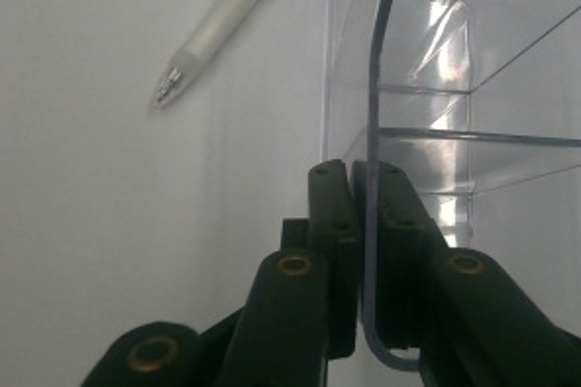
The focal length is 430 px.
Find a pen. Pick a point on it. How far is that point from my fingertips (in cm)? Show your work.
Where the fingertips would meet: at (339, 193), depth ≈ 11.2 cm
Pen: at (234, 2), depth ≈ 17.4 cm
Ahead = object depth - fingertip depth = 17.4 - 11.2 = 6.2 cm
Right of the fingertips ≈ -3.8 cm
Down from the fingertips ≈ -7.4 cm
Total distance = √(ahead² + right² + down²) = √(6.2² + (-3.8)² + (-7.4)²) = 10.4 cm
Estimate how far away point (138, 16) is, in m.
0.171
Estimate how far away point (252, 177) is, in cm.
16.4
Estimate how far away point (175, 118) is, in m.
0.166
